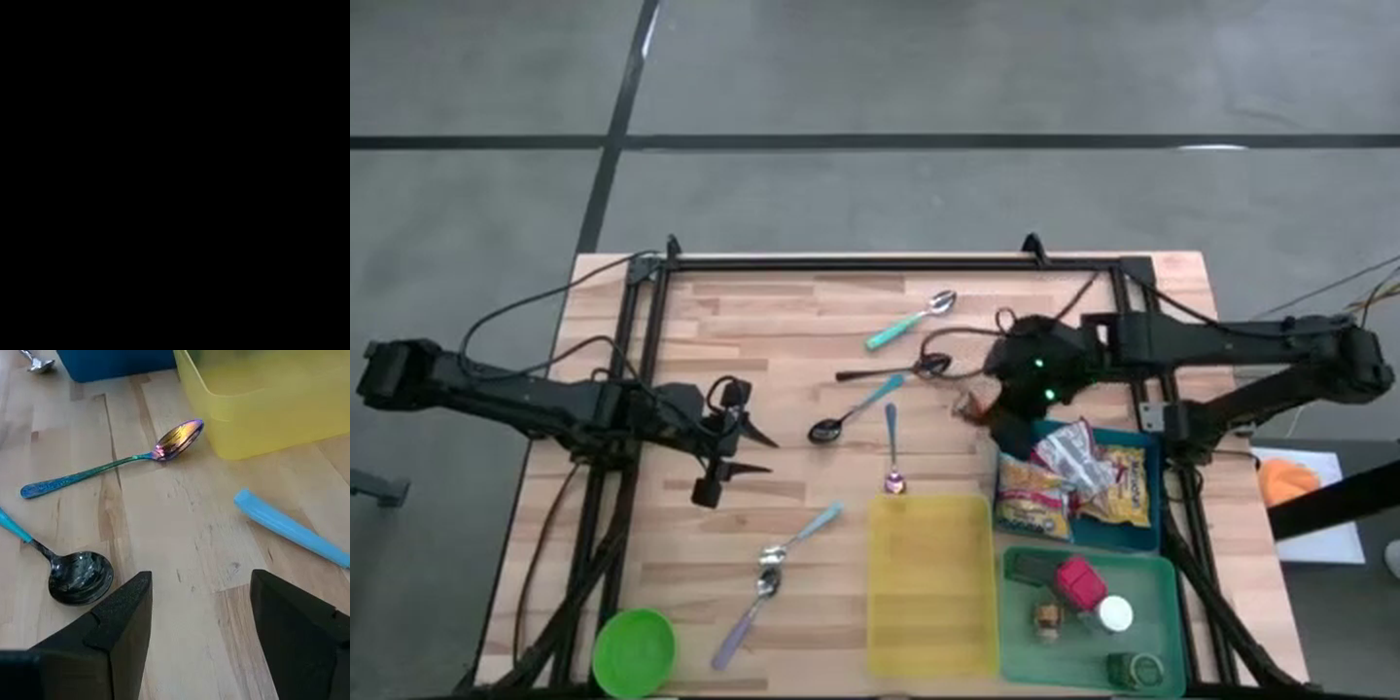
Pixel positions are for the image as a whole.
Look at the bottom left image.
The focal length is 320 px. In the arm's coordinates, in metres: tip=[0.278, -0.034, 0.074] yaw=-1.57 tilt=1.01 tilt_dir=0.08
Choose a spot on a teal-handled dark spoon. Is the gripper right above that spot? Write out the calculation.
Teal-handled dark spoon: pixel (40, 548)
Where the gripper would land: (212, 657)
Error right in the picture ≈ -0.124 m
Error up in the picture ≈ 0.081 m
Picture right, in the arm's axes = (cos(yaw), sin(yaw)) = (cos(-1.57), sin(-1.57)) = (0.001, -1.000)
Picture up, in the arm's axes = (-sin(yaw), cos(yaw)) = (1.000, 0.001)
Move = error right × picture right + error up × picture up = -0.124 × (0.001, -1.000) + 0.081 × (1.000, 0.001) = (0.081, 0.124) m
Goal = tip + move = (0.278, -0.034) + (0.081, 0.124) = (0.359, 0.090) m
Distance to move = √(0.081² + 0.124²) = 0.148 m
Lined up (within 0.02 m)? 0.148 ≥ 0.02, so no
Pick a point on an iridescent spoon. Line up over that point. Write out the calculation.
Iridescent spoon: pixel (114, 462)
Where the gripper would land: (212, 657)
Error right in the picture ≈ -0.077 m
Error up in the picture ≈ 0.174 m
Picture right, in the arm's axes = (cos(yaw), sin(yaw)) = (cos(-1.57), sin(-1.57)) = (0.001, -1.000)
Picture up, in the arm's axes = (-sin(yaw), cos(yaw)) = (1.000, 0.001)
Move = error right × picture right + error up × picture up = -0.077 × (0.001, -1.000) + 0.174 × (1.000, 0.001) = (0.174, 0.077) m
Goal = tip + move = (0.278, -0.034) + (0.174, 0.077) = (0.452, 0.043) m
Distance to move = √(0.174² + 0.077²) = 0.190 m
Lined up before moving (within 0.02 m)? 0.190 ≥ 0.02, so no
